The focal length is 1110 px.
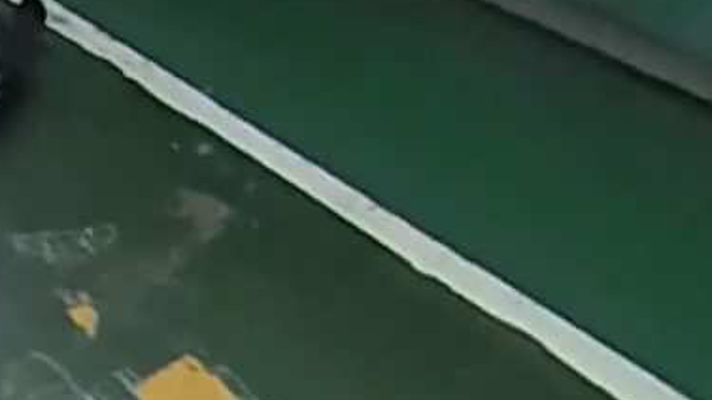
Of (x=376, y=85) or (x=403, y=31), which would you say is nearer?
(x=403, y=31)

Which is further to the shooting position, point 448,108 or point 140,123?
point 448,108

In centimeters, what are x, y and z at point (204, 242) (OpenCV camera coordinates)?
(-9.3, 2.6, 68.1)

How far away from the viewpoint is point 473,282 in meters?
0.656

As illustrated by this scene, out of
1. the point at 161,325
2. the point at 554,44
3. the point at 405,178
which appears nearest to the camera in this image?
the point at 161,325

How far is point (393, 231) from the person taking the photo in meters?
0.697

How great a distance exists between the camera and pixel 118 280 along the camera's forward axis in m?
0.642

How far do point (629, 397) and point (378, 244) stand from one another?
0.547ft

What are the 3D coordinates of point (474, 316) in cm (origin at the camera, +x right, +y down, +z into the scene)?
(6.5, 6.4, 62.3)

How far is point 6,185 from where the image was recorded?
67.8cm

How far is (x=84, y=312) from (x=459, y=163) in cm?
90.0

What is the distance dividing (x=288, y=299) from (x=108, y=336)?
0.105m

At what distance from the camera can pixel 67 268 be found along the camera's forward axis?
0.646m

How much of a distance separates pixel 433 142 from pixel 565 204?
185 millimetres

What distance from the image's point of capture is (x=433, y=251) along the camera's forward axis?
696mm

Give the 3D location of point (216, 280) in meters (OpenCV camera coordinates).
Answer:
(-0.082, 0.048, 0.653)

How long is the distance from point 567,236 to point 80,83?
2.783ft

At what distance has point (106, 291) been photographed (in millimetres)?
634

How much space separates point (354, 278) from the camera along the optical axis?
0.642 metres

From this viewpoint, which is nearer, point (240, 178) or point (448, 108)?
point (240, 178)

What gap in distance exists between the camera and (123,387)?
57.3cm

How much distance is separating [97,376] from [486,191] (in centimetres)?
100.3

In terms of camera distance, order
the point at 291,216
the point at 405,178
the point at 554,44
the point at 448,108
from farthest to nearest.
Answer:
the point at 405,178
the point at 448,108
the point at 554,44
the point at 291,216
